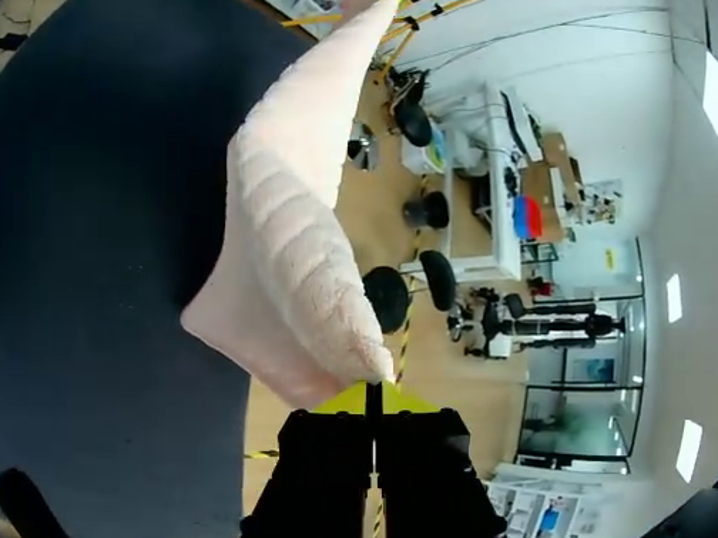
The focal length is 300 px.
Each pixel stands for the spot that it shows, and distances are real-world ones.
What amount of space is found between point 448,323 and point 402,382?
70.3cm

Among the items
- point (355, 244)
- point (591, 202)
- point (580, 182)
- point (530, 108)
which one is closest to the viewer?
point (355, 244)

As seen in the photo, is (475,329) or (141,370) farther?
(475,329)

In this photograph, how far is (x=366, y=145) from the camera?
5.872 ft

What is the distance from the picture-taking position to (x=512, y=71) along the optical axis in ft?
5.56

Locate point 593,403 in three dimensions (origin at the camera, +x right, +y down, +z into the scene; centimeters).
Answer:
(328.0, 188.0, 294.4)

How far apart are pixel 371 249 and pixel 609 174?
291.5 cm

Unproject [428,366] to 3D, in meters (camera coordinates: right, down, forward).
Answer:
(0.495, 0.705, 2.051)

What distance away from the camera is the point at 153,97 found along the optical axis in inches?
14.26

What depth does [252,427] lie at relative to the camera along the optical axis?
1.10m

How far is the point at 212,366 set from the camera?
16.53 inches

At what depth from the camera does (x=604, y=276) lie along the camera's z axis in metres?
3.54

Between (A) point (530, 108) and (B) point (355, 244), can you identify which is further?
(A) point (530, 108)

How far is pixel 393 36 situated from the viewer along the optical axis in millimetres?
1448

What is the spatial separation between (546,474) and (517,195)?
3.20 metres

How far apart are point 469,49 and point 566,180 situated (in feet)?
5.08

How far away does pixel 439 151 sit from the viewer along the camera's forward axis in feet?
6.66

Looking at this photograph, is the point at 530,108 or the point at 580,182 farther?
the point at 580,182

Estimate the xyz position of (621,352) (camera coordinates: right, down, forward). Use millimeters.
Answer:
(3862, 1198, 3026)

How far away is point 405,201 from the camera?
2.05 meters

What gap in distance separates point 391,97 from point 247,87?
189.1 cm

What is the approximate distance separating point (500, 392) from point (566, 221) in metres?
2.05

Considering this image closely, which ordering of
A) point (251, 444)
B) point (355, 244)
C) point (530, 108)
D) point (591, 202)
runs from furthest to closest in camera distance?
point (591, 202) > point (530, 108) > point (355, 244) > point (251, 444)
